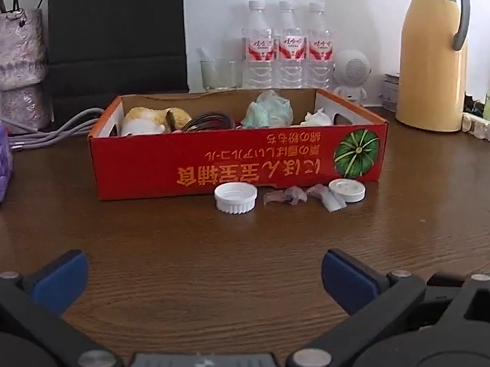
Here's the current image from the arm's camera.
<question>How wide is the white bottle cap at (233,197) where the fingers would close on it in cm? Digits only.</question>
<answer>3.9</answer>
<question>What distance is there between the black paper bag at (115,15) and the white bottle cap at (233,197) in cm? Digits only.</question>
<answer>42.3</answer>
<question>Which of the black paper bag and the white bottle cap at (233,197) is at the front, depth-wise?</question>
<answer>white bottle cap</answer>
